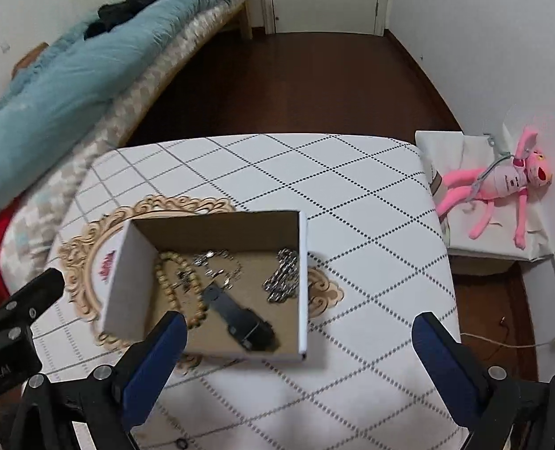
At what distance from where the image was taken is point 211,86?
1.381 metres

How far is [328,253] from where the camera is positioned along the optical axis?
0.955ft

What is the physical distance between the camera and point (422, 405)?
0.628ft

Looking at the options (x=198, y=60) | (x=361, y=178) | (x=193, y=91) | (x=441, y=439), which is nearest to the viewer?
(x=441, y=439)

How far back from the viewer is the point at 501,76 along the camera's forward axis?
0.573 metres

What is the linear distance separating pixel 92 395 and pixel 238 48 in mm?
2122

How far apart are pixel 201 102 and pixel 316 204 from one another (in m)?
1.232

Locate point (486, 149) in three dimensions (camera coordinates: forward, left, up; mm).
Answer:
(652, -647, 248)

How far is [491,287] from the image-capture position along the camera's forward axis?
638mm

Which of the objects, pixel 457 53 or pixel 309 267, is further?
pixel 457 53

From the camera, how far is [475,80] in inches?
28.84

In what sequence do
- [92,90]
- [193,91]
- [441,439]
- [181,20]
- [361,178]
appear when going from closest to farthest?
[441,439] < [361,178] < [92,90] < [181,20] < [193,91]

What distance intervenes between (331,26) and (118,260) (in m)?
2.261

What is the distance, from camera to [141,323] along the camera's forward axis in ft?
0.838

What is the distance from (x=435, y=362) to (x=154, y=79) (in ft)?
2.785

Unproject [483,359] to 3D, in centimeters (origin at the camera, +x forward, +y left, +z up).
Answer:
(53.8, -57.3, -37.6)

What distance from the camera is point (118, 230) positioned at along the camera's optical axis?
13.38 inches

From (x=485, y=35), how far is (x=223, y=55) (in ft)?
5.279

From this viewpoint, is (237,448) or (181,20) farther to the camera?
(181,20)

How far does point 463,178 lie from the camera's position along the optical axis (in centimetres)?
61.0

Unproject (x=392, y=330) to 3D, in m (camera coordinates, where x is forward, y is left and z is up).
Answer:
(0.238, -0.112, -0.104)

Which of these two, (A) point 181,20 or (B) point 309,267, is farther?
(A) point 181,20

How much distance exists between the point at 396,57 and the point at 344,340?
1919mm
